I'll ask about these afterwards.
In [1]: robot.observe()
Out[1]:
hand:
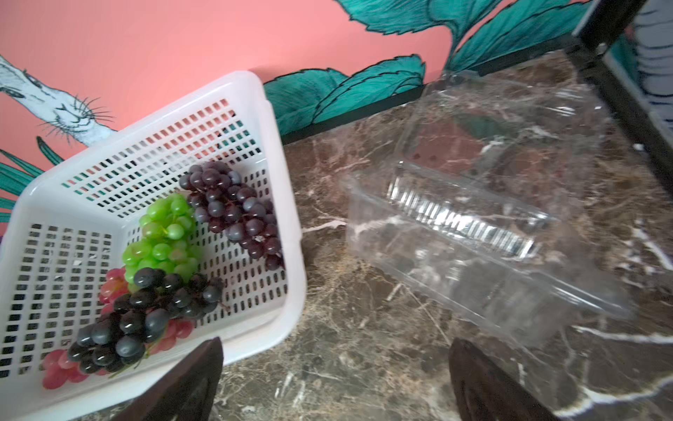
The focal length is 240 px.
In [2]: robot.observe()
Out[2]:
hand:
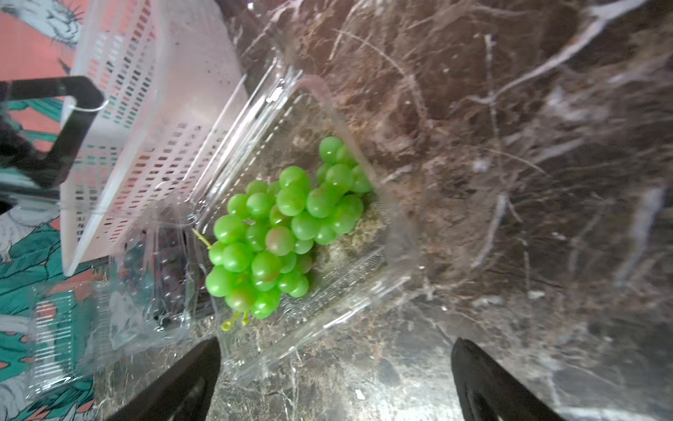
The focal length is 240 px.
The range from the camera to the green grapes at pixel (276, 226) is 0.158 m.
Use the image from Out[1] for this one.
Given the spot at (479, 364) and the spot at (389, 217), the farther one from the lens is the spot at (389, 217).
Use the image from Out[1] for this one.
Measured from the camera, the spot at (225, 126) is 0.294 m away.
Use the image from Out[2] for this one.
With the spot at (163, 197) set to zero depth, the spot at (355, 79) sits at -0.059 m.
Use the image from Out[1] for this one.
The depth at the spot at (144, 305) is 0.226 m.
